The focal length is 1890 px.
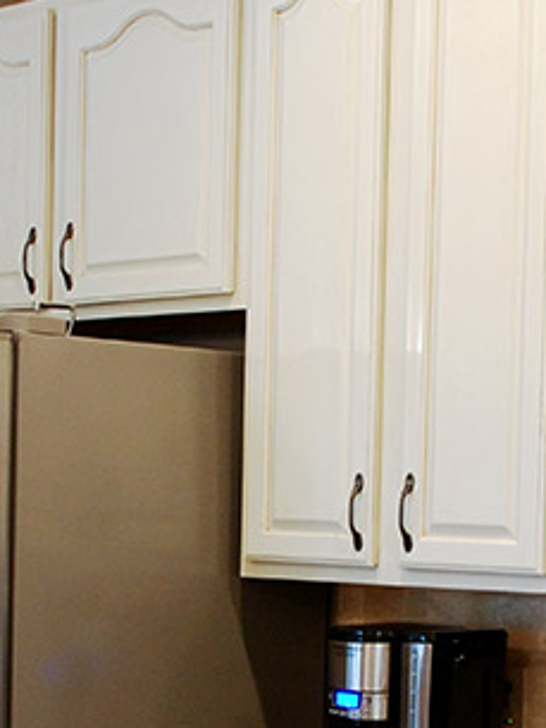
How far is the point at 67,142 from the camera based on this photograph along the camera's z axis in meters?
3.53

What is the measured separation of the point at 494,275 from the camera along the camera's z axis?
2.85 metres

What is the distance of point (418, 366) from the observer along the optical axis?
293 centimetres

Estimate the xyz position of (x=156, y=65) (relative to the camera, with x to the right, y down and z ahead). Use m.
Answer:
(-0.21, -0.53, 3.39)

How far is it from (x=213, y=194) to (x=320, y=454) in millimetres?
519

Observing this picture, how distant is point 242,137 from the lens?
3241 millimetres

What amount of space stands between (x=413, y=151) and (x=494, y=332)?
0.33 meters

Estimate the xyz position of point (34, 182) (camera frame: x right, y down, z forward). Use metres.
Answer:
(-0.45, -0.34, 3.58)

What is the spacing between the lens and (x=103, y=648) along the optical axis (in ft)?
9.81

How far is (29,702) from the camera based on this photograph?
113 inches

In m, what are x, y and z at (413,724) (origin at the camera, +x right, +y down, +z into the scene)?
(0.21, 0.55, 2.85)

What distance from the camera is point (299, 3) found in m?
3.15

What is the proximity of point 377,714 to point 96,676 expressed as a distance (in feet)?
1.49

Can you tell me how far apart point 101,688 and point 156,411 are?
1.51 feet

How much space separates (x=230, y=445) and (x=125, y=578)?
327mm

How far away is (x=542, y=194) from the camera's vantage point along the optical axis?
110 inches

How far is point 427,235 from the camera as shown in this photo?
293 cm

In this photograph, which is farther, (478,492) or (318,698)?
(318,698)

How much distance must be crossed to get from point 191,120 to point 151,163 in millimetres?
118
